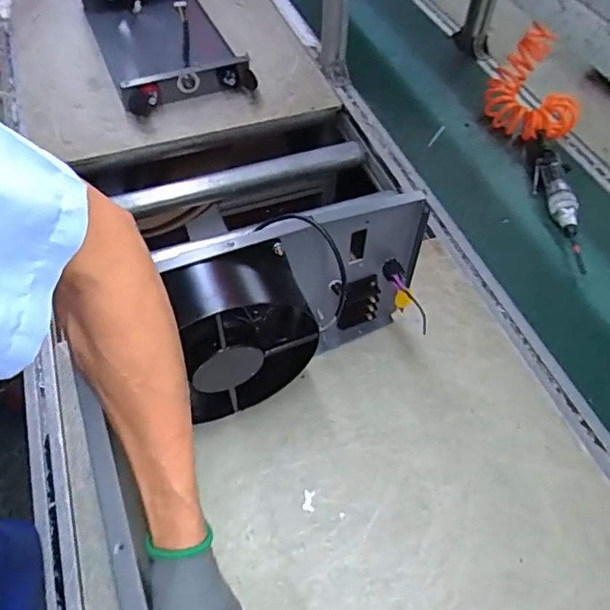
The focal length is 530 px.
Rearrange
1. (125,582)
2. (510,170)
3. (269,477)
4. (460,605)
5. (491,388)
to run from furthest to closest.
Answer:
(510,170), (491,388), (269,477), (460,605), (125,582)

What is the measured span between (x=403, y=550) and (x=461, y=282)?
0.393 metres

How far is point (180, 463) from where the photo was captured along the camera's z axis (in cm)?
40.3

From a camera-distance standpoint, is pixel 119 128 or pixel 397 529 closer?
pixel 397 529

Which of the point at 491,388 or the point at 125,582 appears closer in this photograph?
the point at 125,582

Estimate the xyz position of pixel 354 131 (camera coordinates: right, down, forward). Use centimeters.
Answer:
(9.5, -33.5, 103.1)

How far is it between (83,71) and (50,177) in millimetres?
954

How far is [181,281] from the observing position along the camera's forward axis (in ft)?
1.639

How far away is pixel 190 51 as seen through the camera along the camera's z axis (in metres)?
1.258

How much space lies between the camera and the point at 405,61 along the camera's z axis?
3.795 ft

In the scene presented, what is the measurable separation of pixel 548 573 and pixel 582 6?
57.3 cm

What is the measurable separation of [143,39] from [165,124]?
1.243 feet

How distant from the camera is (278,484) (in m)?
0.632

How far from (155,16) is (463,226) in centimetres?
89.6

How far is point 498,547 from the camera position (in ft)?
1.939

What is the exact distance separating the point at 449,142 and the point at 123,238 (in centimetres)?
78.4

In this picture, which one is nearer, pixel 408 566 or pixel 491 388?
pixel 408 566

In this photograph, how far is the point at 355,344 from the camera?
743 mm

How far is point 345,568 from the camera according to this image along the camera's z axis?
580 millimetres

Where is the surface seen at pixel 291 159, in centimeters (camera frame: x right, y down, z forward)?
(-2.5, -27.6, 101.4)

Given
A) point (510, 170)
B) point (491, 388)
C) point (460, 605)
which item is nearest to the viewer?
point (460, 605)

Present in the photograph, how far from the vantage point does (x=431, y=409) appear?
681 mm

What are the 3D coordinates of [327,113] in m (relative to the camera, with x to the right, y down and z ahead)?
(0.045, -0.380, 1.060)
